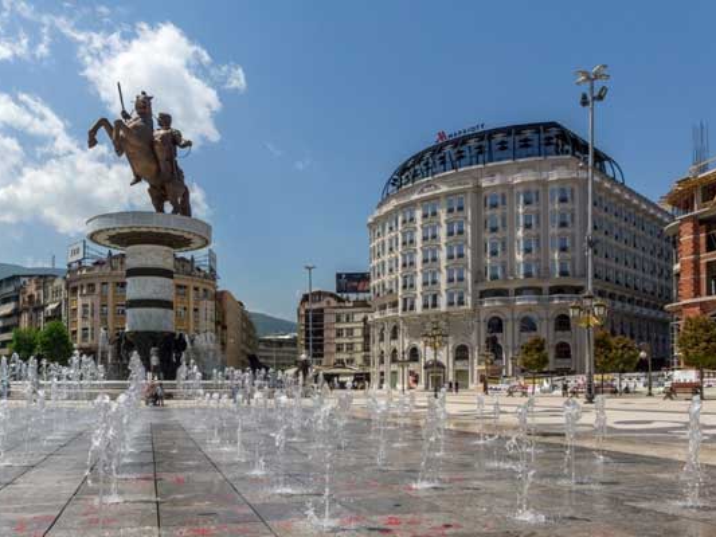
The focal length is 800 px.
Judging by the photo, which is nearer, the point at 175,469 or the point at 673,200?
the point at 175,469

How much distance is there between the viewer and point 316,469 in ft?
40.4

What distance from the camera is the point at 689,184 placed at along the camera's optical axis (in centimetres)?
6607

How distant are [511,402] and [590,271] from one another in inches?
450

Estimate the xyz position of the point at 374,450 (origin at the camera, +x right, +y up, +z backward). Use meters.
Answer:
(0.31, -3.52, -15.43)

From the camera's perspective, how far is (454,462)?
13.1 metres

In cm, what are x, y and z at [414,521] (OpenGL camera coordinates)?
(55, -249, -785)

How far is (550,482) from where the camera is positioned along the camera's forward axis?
1061cm

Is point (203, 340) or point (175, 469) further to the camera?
point (203, 340)

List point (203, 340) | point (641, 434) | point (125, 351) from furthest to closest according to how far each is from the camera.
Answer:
1. point (203, 340)
2. point (125, 351)
3. point (641, 434)

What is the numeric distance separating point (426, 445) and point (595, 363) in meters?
46.9

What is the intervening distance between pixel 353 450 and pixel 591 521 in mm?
8115

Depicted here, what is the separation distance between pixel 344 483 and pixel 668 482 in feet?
14.0

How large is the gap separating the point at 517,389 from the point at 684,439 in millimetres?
44904

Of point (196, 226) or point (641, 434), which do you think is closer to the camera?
point (641, 434)

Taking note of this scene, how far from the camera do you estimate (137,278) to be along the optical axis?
42.4 metres

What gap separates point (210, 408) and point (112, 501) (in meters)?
22.0

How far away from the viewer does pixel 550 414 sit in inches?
1166

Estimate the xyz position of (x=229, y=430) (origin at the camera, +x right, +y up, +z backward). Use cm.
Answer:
(-344, -431, -2120)

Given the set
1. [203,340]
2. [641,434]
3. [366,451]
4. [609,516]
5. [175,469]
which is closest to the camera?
[609,516]

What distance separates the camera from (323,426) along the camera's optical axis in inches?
449

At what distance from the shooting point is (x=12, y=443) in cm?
1710

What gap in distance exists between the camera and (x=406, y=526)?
759 cm
